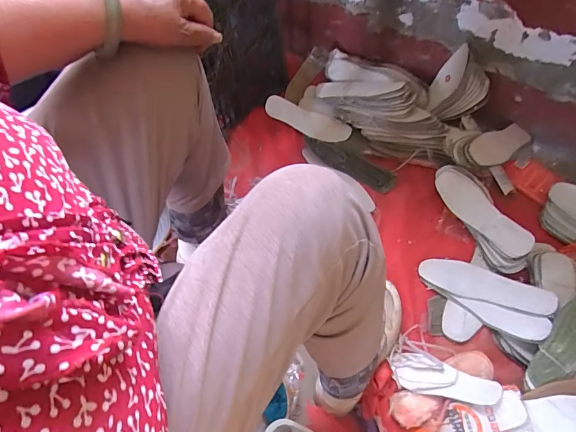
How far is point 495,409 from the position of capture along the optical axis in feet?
1.962

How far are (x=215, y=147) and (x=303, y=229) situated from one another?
12.69 inches

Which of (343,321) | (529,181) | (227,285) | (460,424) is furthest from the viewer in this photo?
(529,181)

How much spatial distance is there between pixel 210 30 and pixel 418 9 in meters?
0.557

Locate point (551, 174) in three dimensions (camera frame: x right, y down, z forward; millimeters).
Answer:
(573, -90, 850)

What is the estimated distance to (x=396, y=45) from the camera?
895mm

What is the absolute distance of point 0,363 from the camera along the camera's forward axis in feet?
0.482

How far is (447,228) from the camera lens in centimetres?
81.3

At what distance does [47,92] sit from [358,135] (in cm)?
66.0

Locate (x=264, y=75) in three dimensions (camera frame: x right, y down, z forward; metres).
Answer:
(-0.057, -0.340, 0.944)

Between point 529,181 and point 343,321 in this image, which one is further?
point 529,181

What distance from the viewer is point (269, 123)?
0.926 metres

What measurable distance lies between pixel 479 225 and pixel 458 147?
162 mm

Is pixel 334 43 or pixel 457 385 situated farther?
pixel 334 43

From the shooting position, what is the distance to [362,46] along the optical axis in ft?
3.148

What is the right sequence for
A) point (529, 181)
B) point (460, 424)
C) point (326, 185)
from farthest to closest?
point (529, 181) → point (460, 424) → point (326, 185)

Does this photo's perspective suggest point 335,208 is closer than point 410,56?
Yes

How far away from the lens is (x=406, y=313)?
72.2 cm

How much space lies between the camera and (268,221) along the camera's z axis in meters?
0.324

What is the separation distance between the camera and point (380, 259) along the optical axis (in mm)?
381

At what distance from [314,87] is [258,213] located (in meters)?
0.737

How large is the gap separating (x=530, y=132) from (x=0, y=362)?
101.5cm

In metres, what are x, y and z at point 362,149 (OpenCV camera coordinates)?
(0.174, -0.155, 0.915)
